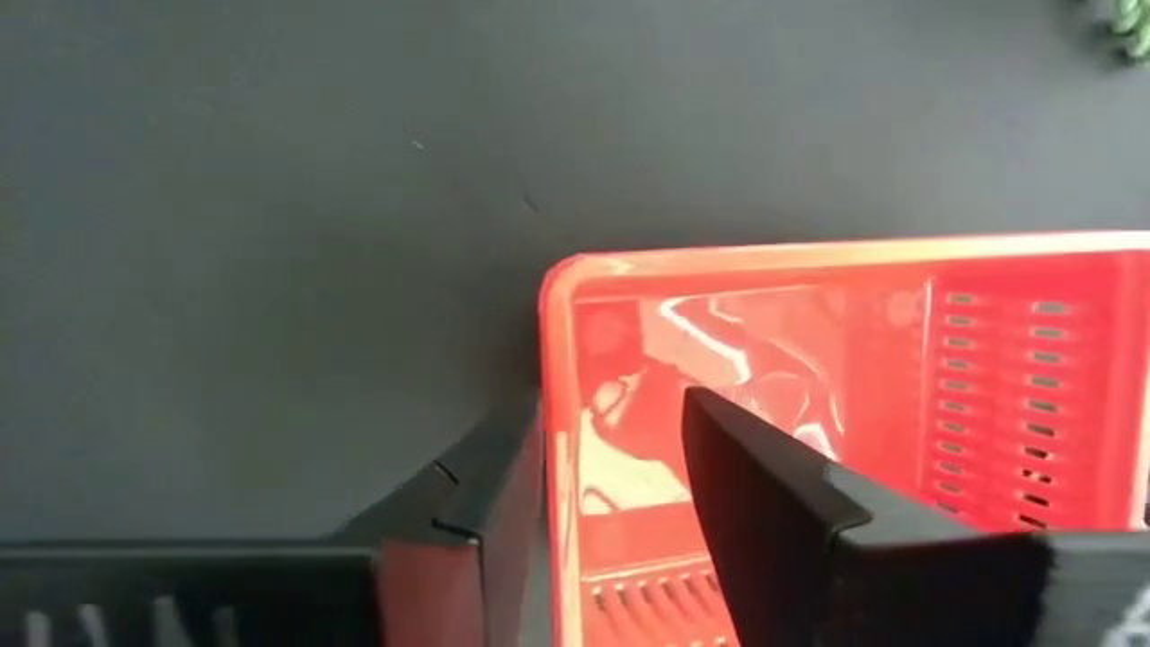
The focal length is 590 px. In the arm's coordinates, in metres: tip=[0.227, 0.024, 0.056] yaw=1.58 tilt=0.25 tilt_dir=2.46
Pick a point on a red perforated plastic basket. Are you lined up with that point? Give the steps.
Red perforated plastic basket: pixel (940, 356)
Where the gripper would land: (575, 347)
Offset right in the image: about 0.119 m
Offset up in the image: about -0.006 m
Image right, in the arm's axes = (cos(yaw), sin(yaw)) = (cos(1.58), sin(1.58)) = (-0.009, 1.000)
Image up, in the arm's axes = (-sin(yaw), cos(yaw)) = (-1.000, -0.009)
Move = offset right * image right + offset up * image up = 0.119 * (-0.009, 1.000) + (-0.006) * (-1.000, -0.009) = (0.005, 0.119) m
Target = tip + move = (0.227, 0.024) + (0.005, 0.119) = (0.232, 0.143) m
Length of the move = sqrt(0.005^2 + 0.119^2) = 0.119 m
Lined up (within 0.02 m)? 0.119 >= 0.02, so no
